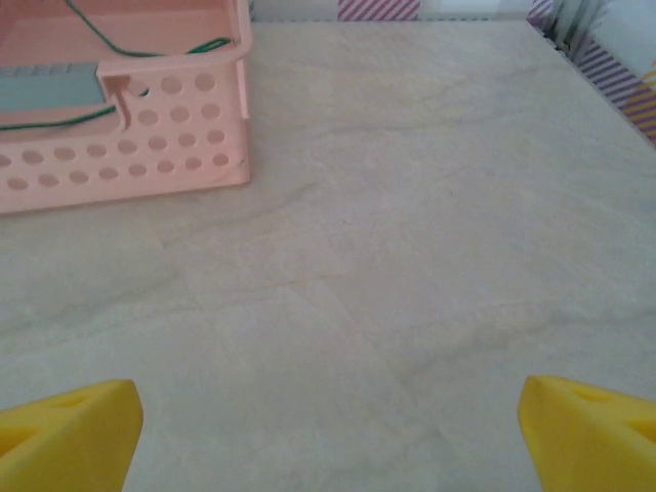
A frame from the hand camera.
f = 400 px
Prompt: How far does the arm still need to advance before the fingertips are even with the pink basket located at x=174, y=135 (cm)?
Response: Around 13.6cm

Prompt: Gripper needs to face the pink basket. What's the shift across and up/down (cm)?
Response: Left 7.6cm, up 3.4cm

